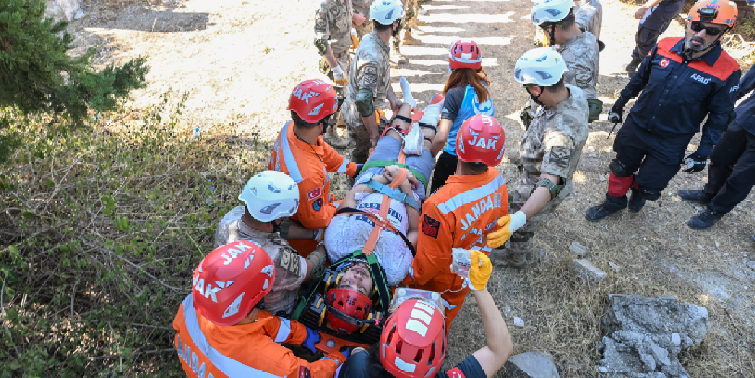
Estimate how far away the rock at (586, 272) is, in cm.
382.4
